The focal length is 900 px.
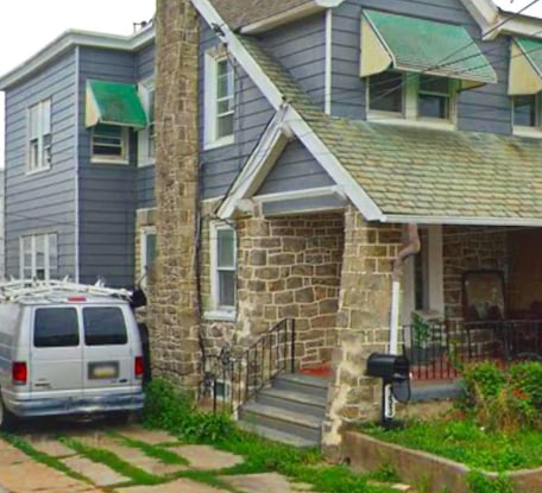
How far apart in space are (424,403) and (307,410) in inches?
63.5

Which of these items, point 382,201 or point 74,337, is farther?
point 74,337

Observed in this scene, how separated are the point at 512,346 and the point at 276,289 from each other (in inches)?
158

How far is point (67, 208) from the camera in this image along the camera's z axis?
18162 mm

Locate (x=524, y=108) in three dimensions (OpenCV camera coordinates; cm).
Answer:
(421, -228, 1487)

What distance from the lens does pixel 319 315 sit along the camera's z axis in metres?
13.9

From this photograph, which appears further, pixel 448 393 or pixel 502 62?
pixel 502 62

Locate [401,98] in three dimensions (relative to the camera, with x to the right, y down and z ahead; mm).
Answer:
(1921, -2193, 13267)

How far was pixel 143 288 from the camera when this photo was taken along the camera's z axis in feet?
57.5

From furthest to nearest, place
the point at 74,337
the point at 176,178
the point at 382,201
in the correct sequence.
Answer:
the point at 176,178 → the point at 74,337 → the point at 382,201

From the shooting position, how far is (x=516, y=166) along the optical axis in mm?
13385

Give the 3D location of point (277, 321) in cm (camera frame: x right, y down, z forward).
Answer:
(10, 111, 1344)

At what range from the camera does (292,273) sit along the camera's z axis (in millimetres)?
13622

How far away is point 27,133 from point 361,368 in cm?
1219

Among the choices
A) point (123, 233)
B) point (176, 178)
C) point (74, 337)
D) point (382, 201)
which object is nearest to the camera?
point (382, 201)

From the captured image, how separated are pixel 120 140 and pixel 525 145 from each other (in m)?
8.01

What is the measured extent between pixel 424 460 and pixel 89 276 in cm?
987

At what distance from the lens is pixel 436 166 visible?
1230cm

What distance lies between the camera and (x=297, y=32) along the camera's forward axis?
516 inches

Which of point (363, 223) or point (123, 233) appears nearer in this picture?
point (363, 223)

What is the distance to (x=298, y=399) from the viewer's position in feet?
40.6

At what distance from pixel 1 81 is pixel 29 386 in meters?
11.1

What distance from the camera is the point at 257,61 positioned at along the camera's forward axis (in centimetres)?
1325
